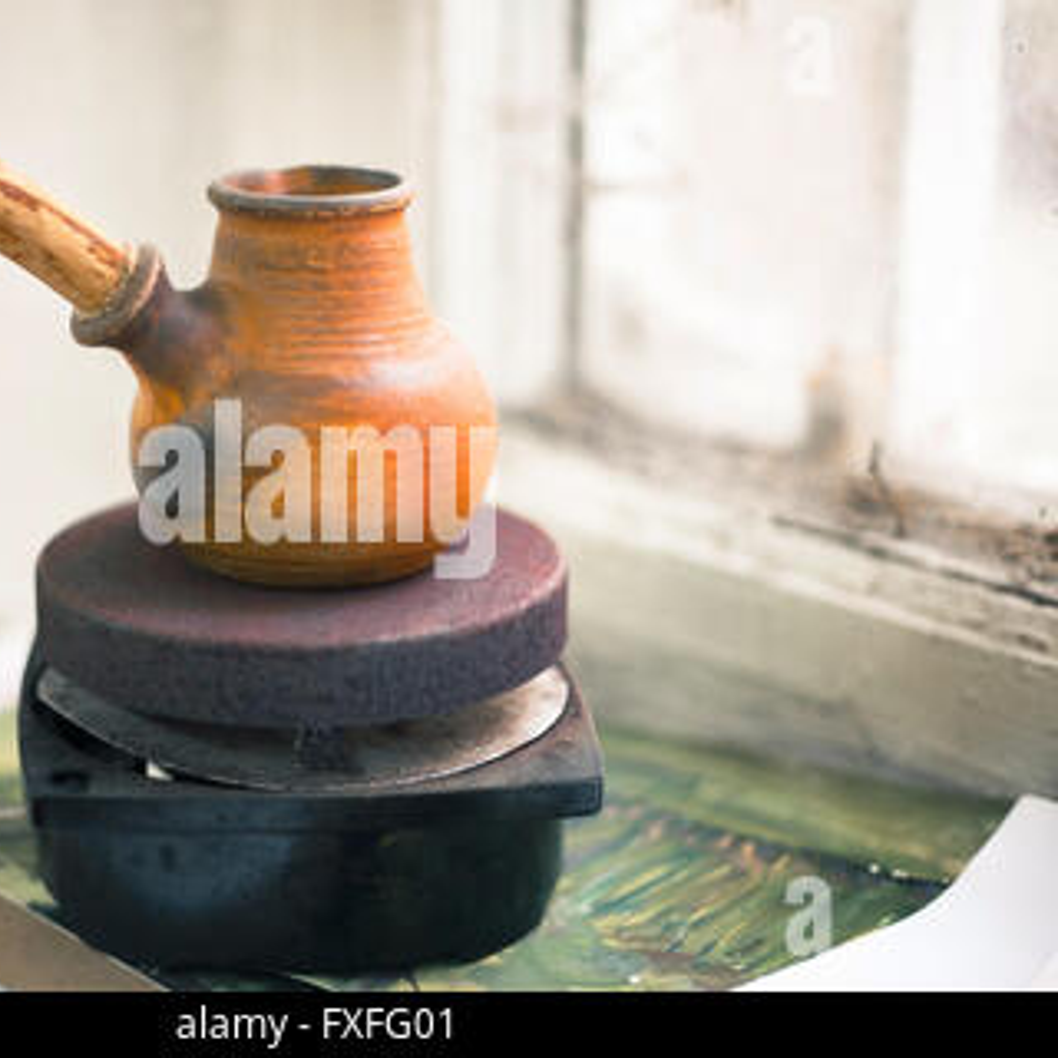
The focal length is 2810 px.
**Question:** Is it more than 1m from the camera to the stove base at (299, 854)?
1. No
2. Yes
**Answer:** 1

